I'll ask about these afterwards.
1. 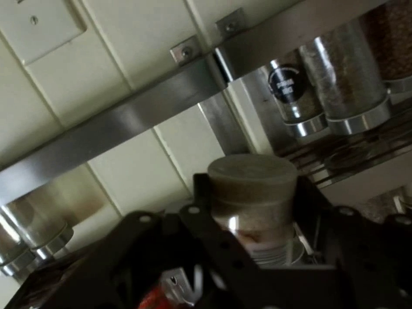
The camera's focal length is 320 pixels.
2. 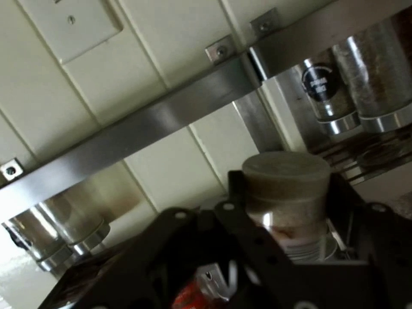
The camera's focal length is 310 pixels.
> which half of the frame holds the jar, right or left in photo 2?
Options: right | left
right
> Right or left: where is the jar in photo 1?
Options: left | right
right
